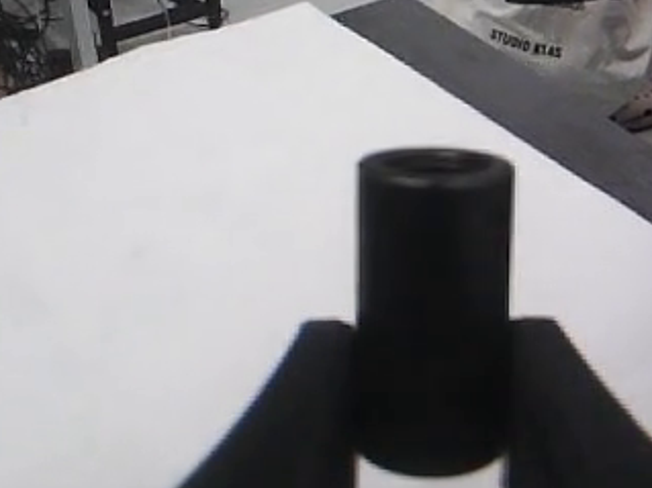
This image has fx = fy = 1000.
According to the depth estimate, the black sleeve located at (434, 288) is 11.0 cm from the camera.
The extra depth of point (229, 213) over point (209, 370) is 8.7 cm.
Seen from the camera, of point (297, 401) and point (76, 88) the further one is point (76, 88).
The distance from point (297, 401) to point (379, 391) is 1.8 cm.
